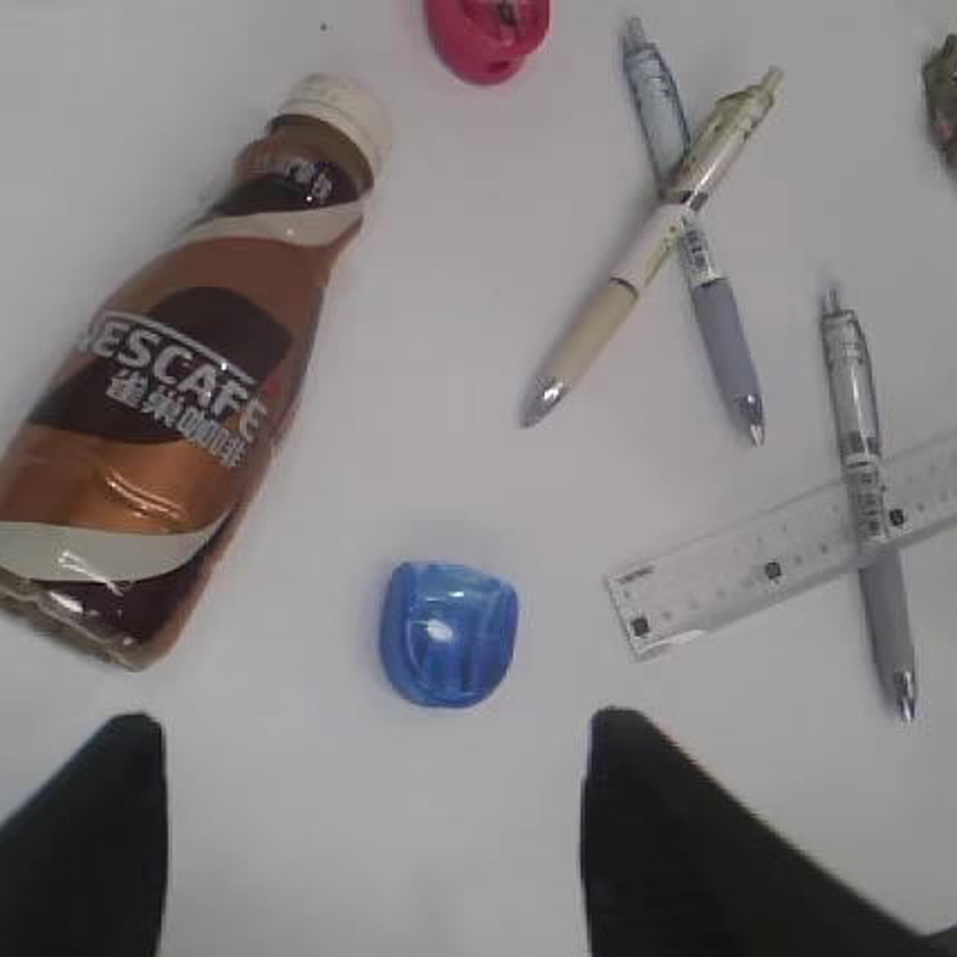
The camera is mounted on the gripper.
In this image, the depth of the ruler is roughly 361 millimeters.
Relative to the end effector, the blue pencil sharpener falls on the right.
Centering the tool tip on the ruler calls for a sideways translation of 129 millimeters right.
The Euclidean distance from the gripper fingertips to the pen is 304 millimeters.
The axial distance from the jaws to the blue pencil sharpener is 170 millimeters.
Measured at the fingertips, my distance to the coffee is 146 millimeters.
